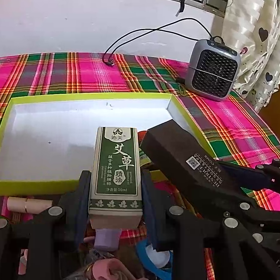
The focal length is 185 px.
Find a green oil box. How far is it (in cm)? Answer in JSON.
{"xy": [115, 165], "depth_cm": 11.6}
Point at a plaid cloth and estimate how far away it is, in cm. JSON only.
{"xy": [63, 77], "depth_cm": 38.2}
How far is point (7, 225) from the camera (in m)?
0.06
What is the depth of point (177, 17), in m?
0.58
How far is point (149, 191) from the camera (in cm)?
9.5
